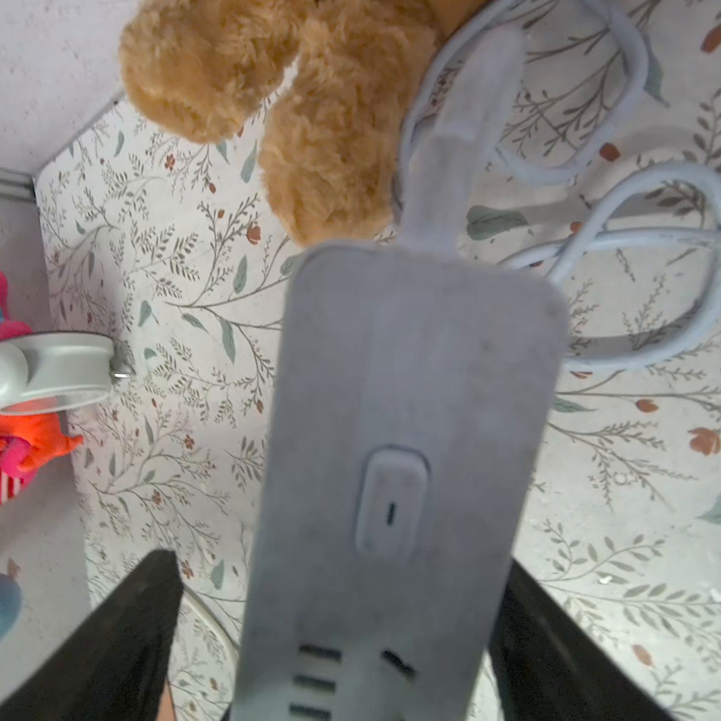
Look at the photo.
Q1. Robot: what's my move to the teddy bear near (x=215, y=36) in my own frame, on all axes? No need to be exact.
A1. Move the gripper 6 centimetres left, 12 centimetres up and 18 centimetres forward.

